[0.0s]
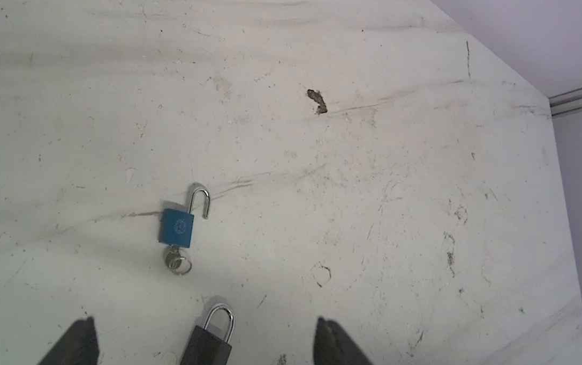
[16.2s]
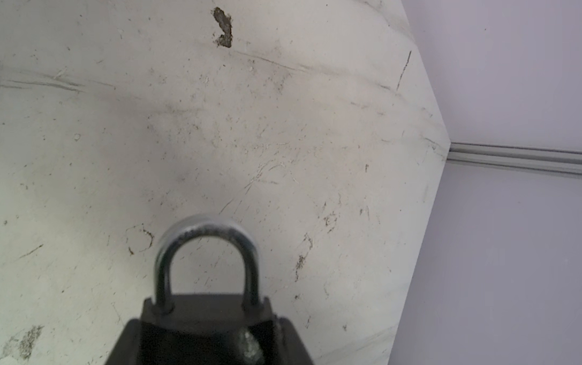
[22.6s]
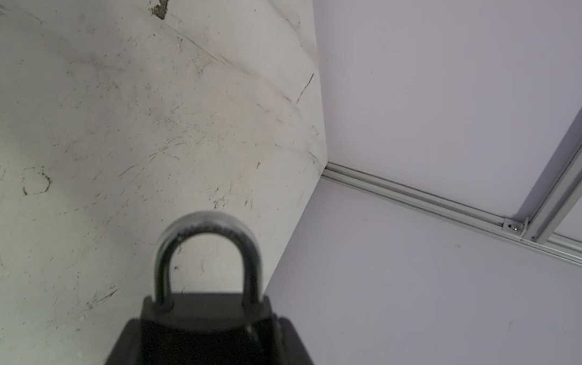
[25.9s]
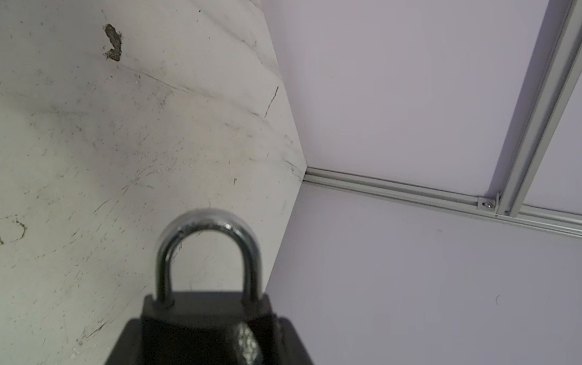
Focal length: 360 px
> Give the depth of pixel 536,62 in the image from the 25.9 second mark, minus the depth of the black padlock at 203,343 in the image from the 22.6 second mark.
467 mm
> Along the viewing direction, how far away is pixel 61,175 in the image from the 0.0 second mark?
228 mm
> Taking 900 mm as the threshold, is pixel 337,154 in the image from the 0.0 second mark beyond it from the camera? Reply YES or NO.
NO
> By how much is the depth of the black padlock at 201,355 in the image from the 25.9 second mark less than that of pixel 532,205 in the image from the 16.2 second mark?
672 mm
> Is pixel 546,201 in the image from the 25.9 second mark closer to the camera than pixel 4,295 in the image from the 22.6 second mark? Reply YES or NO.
NO
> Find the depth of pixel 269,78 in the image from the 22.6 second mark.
500 mm
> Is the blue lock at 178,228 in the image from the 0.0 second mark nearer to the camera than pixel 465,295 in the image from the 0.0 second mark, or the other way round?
the blue lock at 178,228 in the image from the 0.0 second mark
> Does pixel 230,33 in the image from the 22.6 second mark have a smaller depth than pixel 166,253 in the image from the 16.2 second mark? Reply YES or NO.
NO
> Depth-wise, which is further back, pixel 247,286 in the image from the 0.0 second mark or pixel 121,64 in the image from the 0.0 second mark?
pixel 247,286 in the image from the 0.0 second mark
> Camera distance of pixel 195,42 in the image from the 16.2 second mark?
261 mm
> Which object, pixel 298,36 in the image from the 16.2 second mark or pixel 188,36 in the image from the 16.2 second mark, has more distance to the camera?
pixel 298,36 in the image from the 16.2 second mark
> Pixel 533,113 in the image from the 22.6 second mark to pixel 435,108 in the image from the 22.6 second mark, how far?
122 mm
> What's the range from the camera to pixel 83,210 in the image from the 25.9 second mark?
297 mm
